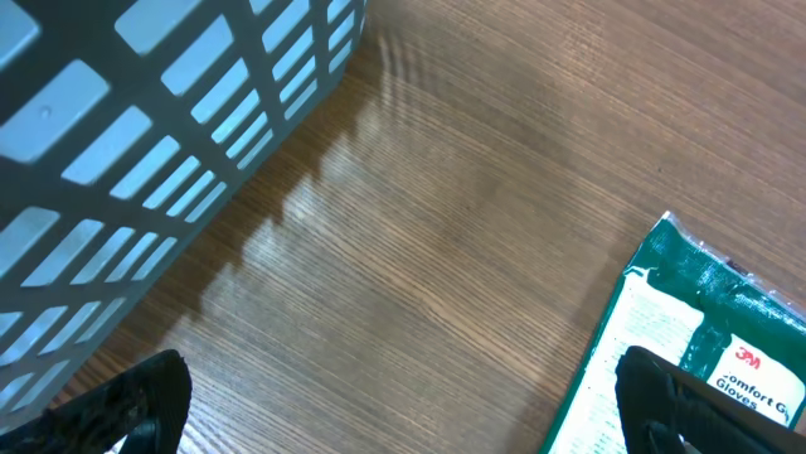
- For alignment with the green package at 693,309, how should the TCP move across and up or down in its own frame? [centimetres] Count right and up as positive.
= [18.3, -8.7]
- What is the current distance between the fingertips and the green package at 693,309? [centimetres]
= 24.5
